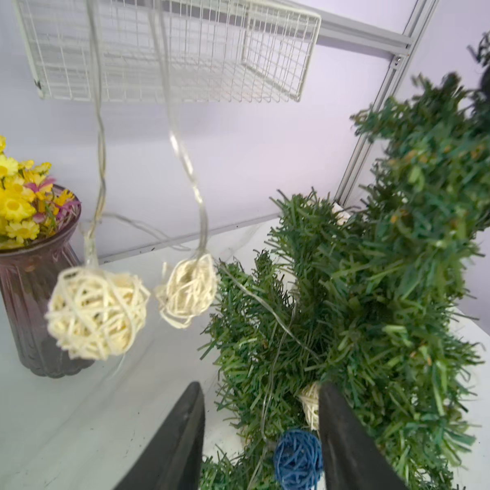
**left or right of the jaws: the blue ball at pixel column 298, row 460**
From what I can see, right.

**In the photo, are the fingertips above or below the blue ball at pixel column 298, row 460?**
In the photo, the fingertips are above the blue ball at pixel column 298, row 460.

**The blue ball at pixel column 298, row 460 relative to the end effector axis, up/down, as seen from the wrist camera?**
Looks like 97 mm down.

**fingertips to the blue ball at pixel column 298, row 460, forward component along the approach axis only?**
Around 30 mm to go.

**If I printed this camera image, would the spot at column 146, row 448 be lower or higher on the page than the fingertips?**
The spot at column 146, row 448 is lower in the camera image.

